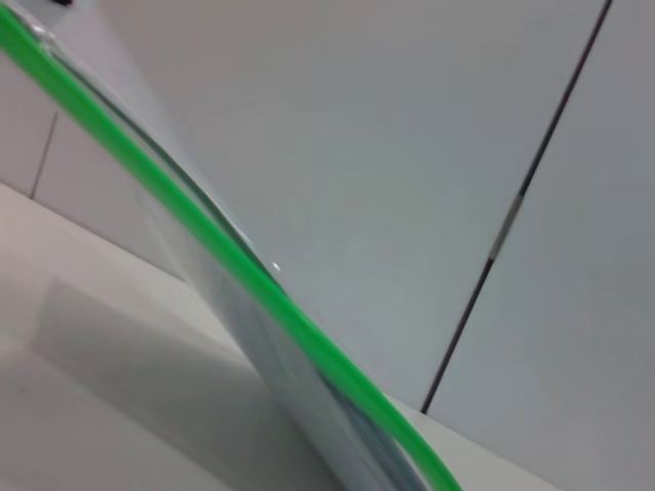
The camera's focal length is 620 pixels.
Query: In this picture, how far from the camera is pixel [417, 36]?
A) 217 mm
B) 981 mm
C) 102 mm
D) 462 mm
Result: D) 462 mm
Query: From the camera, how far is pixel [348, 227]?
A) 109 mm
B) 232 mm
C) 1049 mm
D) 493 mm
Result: D) 493 mm
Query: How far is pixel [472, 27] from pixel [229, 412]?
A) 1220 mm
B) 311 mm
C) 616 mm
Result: B) 311 mm
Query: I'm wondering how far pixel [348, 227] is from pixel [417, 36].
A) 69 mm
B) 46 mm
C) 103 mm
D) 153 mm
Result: D) 153 mm
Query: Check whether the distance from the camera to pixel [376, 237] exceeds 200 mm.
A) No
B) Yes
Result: B) Yes
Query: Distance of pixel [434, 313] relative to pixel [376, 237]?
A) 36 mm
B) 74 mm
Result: B) 74 mm
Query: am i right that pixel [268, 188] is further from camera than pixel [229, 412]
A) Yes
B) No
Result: A) Yes
